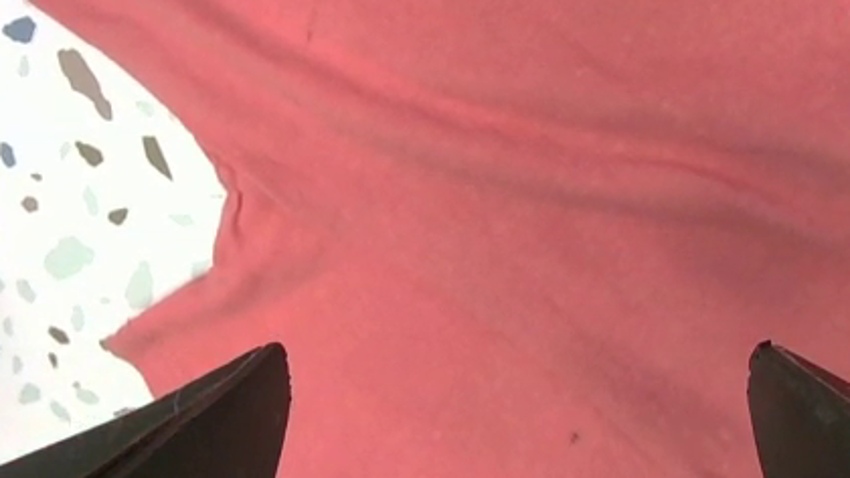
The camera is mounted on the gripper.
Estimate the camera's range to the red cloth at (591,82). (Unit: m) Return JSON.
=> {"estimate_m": 0.228}
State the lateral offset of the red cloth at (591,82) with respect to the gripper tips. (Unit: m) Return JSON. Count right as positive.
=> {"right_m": 0.021}
